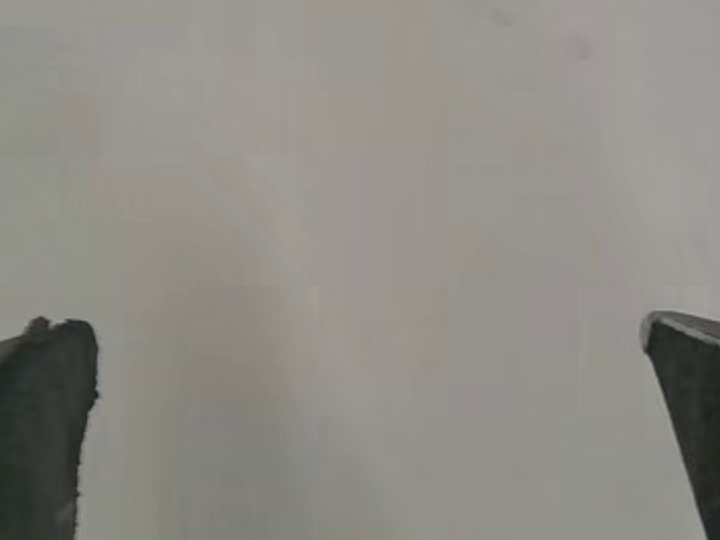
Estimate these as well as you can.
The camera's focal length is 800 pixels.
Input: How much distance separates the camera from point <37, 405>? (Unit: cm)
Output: Approximately 7.8 centimeters
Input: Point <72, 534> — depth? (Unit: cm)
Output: Approximately 8.7 centimeters
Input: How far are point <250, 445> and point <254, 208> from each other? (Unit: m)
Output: Approximately 0.046 meters
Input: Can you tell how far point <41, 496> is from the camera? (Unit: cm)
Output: Approximately 7.7 centimeters
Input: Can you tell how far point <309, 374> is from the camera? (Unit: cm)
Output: Approximately 14.7 centimeters
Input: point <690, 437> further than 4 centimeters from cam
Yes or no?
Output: Yes
